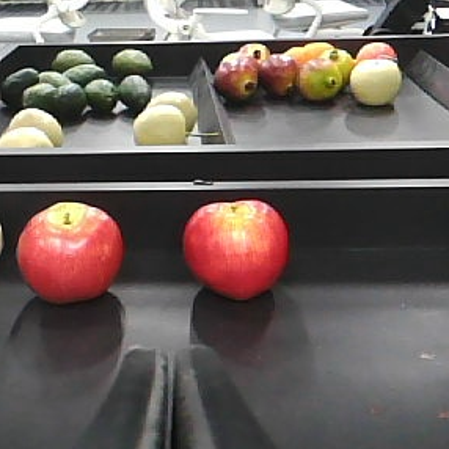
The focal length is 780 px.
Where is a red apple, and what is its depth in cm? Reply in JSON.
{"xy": [69, 247], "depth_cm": 69.3}
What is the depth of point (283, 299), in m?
0.73
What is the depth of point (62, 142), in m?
1.12
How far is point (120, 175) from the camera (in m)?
0.93
